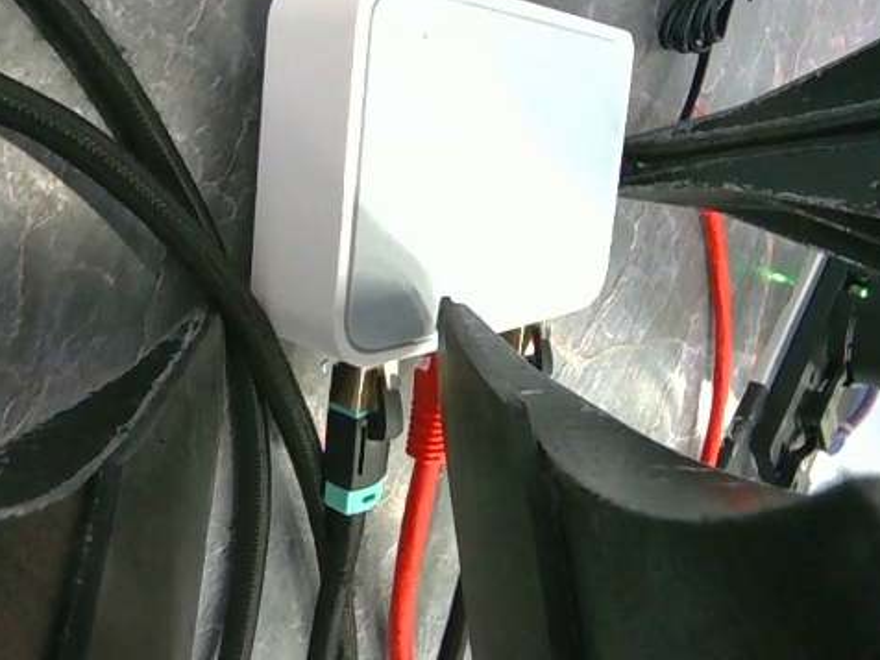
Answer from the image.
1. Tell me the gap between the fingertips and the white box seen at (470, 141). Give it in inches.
about 1.7 inches
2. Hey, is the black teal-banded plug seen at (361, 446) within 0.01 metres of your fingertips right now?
no
